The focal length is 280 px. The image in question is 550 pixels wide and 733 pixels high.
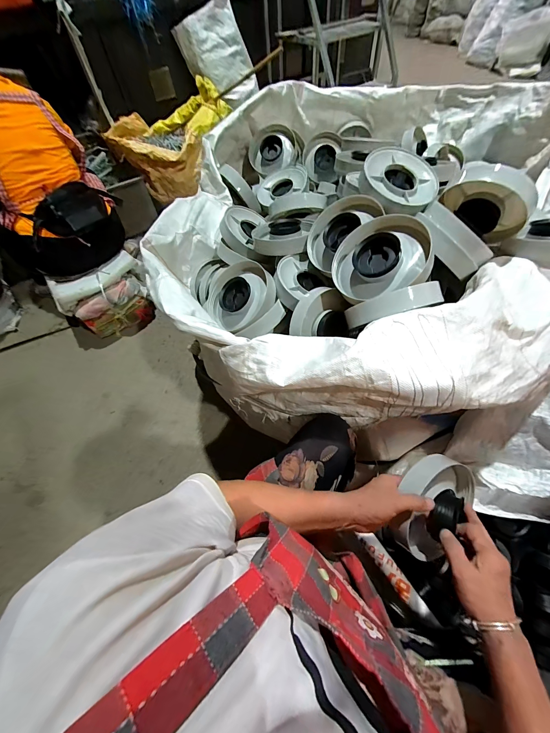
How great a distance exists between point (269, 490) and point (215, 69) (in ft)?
9.417

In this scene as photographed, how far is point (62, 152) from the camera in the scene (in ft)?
3.361

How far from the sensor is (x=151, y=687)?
131 millimetres

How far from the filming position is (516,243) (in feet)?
1.876

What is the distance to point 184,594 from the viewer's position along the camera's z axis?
0.593 ft

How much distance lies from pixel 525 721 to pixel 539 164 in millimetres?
1293

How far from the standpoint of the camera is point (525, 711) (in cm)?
27.5

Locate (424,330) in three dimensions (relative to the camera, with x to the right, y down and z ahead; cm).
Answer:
(21.2, -5.1, 40.0)

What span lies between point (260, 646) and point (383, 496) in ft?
0.861

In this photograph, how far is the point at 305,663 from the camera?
0.193 meters

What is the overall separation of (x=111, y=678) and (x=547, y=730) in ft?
1.345

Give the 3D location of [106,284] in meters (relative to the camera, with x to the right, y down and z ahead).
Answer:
(-0.680, -0.329, 1.137)

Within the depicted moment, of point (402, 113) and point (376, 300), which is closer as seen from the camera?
point (376, 300)

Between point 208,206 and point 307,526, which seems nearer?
point 307,526

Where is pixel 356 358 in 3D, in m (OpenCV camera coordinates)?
(0.112, -0.010, 0.384)

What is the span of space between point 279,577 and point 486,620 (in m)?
0.269

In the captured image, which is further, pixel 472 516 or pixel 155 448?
pixel 155 448

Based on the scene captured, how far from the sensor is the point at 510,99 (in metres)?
0.915

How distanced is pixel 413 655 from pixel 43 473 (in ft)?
4.019

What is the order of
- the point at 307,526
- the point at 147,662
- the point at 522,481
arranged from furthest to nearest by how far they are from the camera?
the point at 522,481
the point at 307,526
the point at 147,662

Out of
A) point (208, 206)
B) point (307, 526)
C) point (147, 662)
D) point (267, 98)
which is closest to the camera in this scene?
point (147, 662)

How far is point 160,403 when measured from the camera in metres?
1.081

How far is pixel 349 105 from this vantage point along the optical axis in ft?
3.395
